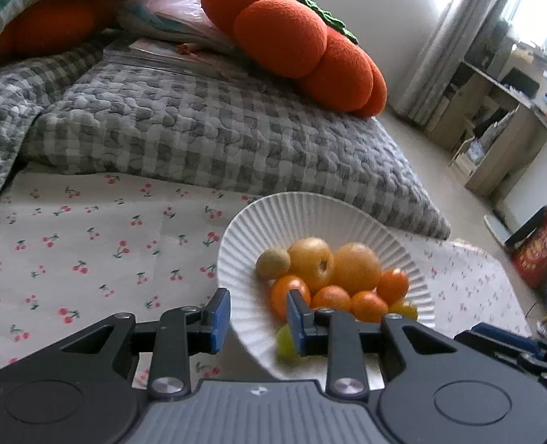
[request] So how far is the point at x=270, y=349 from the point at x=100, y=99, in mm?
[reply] Roughly 307 millimeters.
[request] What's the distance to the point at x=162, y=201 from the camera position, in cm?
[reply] Roughly 29 centimeters.
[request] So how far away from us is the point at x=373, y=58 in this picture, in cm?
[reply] Roughly 203 centimeters.
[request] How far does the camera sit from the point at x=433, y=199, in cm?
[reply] Roughly 143 centimeters.
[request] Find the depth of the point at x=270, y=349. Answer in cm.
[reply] Roughly 20 centimeters.
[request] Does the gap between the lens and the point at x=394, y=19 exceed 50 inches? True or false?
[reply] True.
